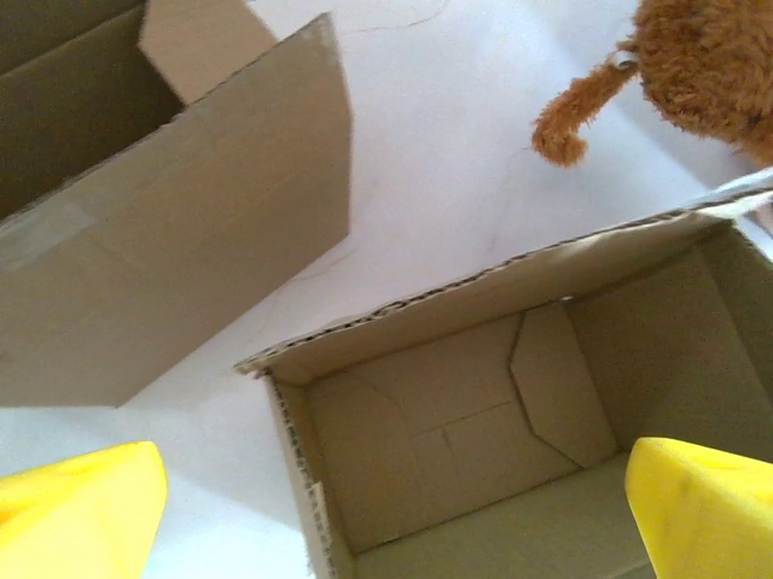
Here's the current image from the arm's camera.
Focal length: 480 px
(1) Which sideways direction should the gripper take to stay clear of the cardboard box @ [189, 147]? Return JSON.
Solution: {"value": "right"}
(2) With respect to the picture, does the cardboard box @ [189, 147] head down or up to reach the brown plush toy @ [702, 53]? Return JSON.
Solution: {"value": "up"}
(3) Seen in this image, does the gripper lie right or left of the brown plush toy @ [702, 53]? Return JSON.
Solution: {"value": "left"}
